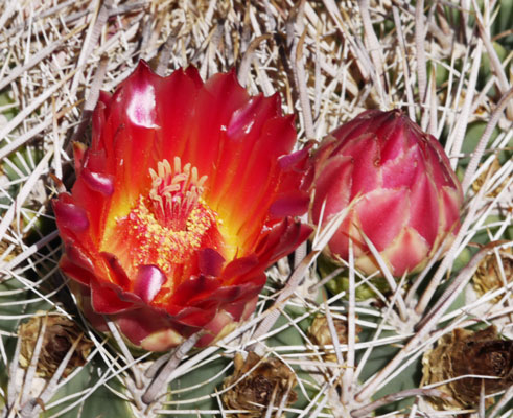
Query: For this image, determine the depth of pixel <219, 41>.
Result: 0.281 m.
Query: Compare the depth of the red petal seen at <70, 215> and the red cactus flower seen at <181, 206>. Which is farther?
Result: The red cactus flower.
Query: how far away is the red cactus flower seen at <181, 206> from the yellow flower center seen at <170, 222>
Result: 0.005 m.
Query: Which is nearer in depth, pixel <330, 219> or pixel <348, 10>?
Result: Pixel <330, 219>.
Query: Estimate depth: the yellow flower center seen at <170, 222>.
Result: 0.247 m.
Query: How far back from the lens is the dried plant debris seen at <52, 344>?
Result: 0.227 m.
